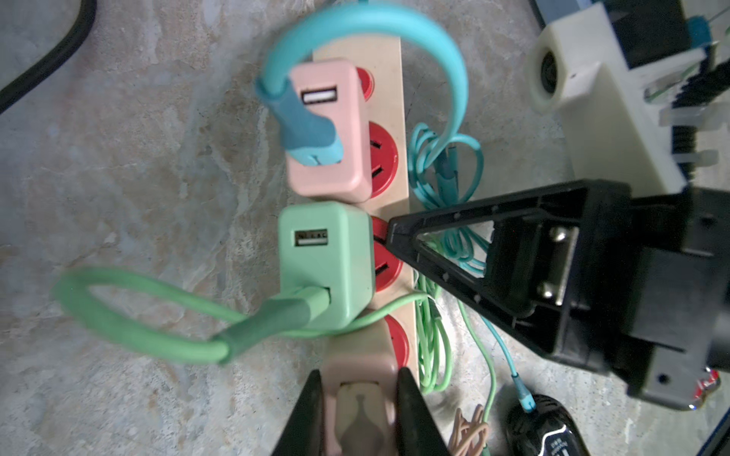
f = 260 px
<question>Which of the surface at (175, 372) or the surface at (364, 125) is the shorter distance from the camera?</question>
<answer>the surface at (364, 125)</answer>
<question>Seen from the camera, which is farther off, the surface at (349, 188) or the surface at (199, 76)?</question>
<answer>the surface at (199, 76)</answer>
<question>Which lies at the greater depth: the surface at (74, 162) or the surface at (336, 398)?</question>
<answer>the surface at (74, 162)</answer>
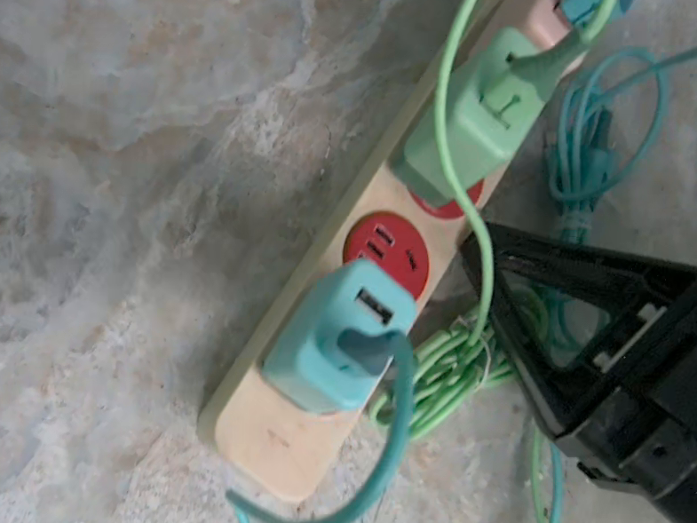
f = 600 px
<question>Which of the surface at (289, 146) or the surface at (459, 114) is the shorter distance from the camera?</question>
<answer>the surface at (459, 114)</answer>
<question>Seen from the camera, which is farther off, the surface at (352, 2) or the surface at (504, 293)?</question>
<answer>the surface at (352, 2)</answer>
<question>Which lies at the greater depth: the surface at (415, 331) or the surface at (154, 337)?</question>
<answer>the surface at (415, 331)</answer>
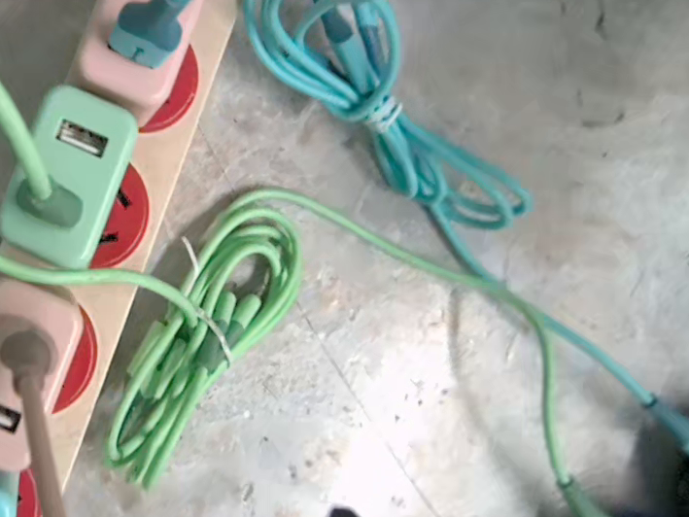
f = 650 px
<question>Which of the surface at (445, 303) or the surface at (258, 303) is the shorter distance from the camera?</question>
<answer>the surface at (258, 303)</answer>
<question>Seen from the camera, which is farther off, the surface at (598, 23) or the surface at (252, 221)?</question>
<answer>the surface at (598, 23)</answer>
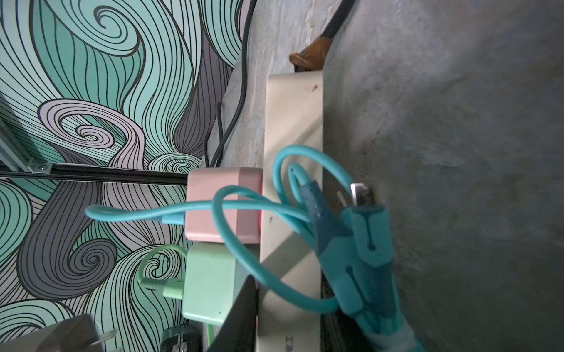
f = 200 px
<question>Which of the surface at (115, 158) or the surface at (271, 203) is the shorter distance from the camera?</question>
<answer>the surface at (271, 203)</answer>
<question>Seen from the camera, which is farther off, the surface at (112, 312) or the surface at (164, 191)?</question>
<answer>the surface at (164, 191)</answer>
